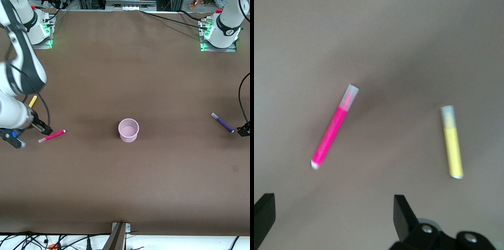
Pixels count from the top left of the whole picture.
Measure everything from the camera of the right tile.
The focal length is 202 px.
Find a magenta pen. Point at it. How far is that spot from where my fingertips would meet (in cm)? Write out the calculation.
Where the fingertips would meet: pixel (336, 199), depth ≈ 16.4 cm
Magenta pen: pixel (333, 127), depth ≈ 30.8 cm
Forward = object depth - fingertip depth = 30.8 - 16.4 = 14.4 cm
Right of the fingertips ≈ -1.3 cm
Down from the fingertips ≈ -5.7 cm
Straight-line distance = sqrt(forward^2 + right^2 + down^2) = sqrt(14.4^2 + (-1.3)^2 + (-5.7)^2) = 15.5 cm
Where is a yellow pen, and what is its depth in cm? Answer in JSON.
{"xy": [452, 143], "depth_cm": 33.9}
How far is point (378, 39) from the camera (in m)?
0.284
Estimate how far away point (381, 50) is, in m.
0.288
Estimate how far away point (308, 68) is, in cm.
28.3
